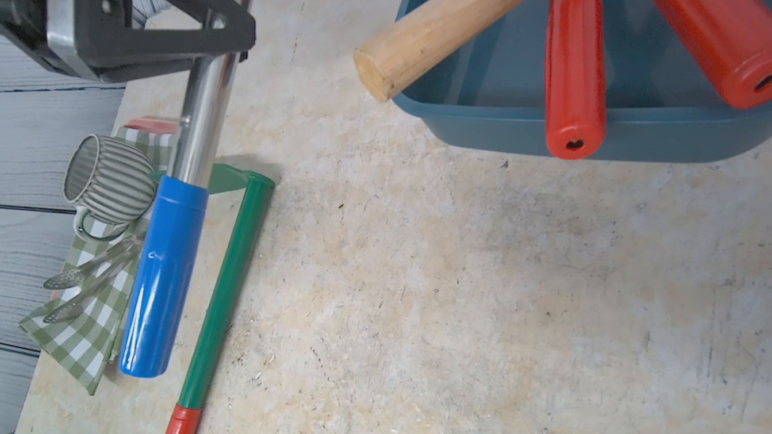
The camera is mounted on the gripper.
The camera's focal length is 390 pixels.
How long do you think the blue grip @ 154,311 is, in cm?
10.0
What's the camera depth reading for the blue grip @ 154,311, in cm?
20.6
